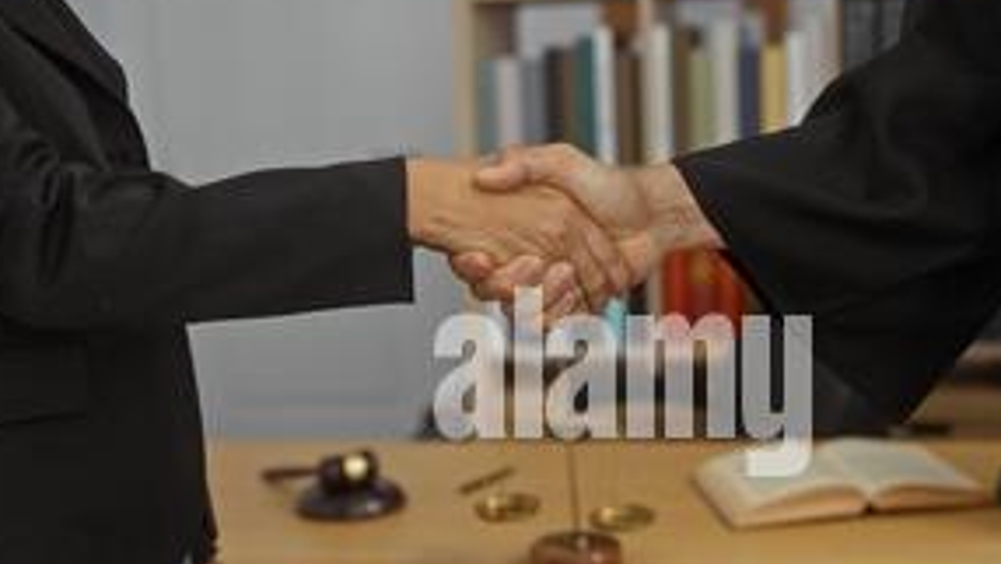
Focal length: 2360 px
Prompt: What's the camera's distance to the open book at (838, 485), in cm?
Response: 310.1 centimetres

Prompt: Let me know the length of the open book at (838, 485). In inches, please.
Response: 15.0 inches

